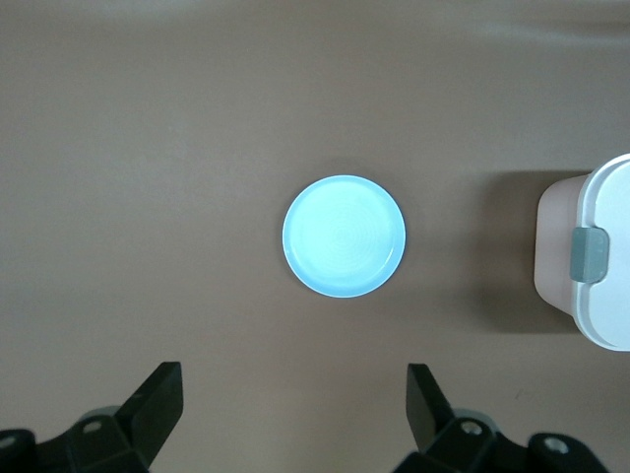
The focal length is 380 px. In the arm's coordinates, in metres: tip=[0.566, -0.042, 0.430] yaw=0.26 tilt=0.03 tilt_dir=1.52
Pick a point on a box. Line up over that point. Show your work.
Box: at (591, 255)
Spot straight below the gripper: (309, 265)
Offset right in the picture ≈ 0.332 m
Offset up in the picture ≈ 0.024 m
Picture right, in the arm's axes = (cos(yaw), sin(yaw)) = (cos(0.26), sin(0.26)) = (0.966, 0.257)
Picture up, in the arm's axes = (-sin(yaw), cos(yaw)) = (-0.257, 0.966)
Move = offset right · picture right + offset up · picture up = 0.332 · (0.966, 0.257) + 0.024 · (-0.257, 0.966) = (0.315, 0.109) m
Goal = tip + move = (0.566, -0.042) + (0.315, 0.109) = (0.881, 0.067) m
Length of the move = √(0.315² + 0.109²) = 0.333 m
Lined up already (within 0.02 m)? 0.333 ≥ 0.02, so no
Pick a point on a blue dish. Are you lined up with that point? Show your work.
Blue dish: at (344, 237)
Spot straight below the gripper: (309, 265)
Offset right in the picture ≈ 0.054 m
Offset up in the picture ≈ 0.041 m
Picture right, in the arm's axes = (cos(yaw), sin(yaw)) = (cos(0.26), sin(0.26)) = (0.966, 0.257)
Picture up, in the arm's axes = (-sin(yaw), cos(yaw)) = (-0.257, 0.966)
Move = offset right · picture right + offset up · picture up = 0.054 · (0.966, 0.257) + 0.041 · (-0.257, 0.966) = (0.042, 0.053) m
Goal = tip + move = (0.566, -0.042) + (0.042, 0.053) = (0.608, 0.011) m
Length of the move = √(0.042² + 0.053²) = 0.068 m
Lined up (within 0.02 m)? 0.068 ≥ 0.02, so no
